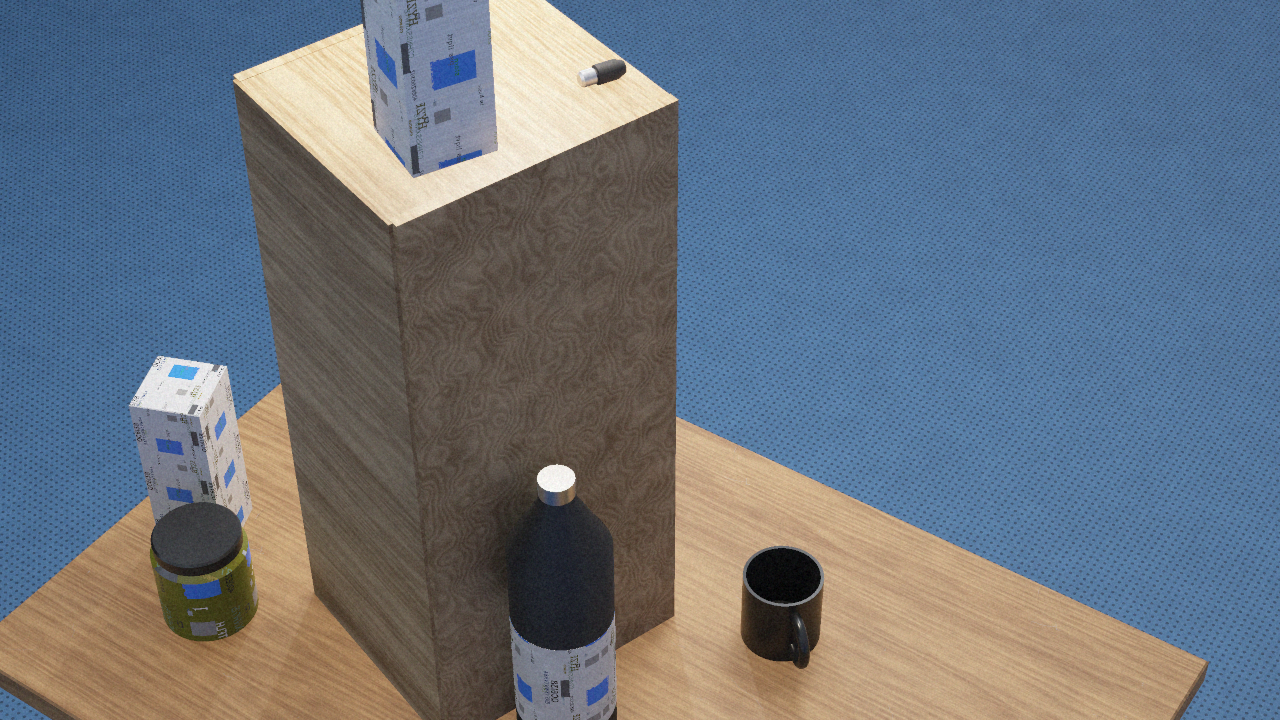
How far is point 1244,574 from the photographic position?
9.417 ft

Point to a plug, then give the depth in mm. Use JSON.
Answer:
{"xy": [602, 73], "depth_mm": 1613}

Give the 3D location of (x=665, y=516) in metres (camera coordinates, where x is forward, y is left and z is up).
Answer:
(1.899, -0.022, -0.138)

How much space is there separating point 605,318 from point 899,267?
1709 mm

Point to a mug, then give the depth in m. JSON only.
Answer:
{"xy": [778, 621], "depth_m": 1.921}

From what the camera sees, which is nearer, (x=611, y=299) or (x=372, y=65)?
(x=372, y=65)

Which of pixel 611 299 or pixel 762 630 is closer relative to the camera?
pixel 611 299

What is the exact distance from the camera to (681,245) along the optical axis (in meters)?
3.389

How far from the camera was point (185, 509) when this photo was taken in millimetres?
1959

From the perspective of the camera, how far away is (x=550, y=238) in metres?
1.604

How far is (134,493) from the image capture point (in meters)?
2.993

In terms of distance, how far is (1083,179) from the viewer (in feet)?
11.514

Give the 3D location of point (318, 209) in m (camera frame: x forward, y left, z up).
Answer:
(1.597, 0.238, 0.111)

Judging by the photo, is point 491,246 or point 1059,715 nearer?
point 491,246

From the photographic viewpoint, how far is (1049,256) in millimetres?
3364

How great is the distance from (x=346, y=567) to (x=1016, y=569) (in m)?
1.239

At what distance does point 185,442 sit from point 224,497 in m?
0.089

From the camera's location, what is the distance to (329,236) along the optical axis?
5.253 feet

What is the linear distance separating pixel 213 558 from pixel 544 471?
38.1cm
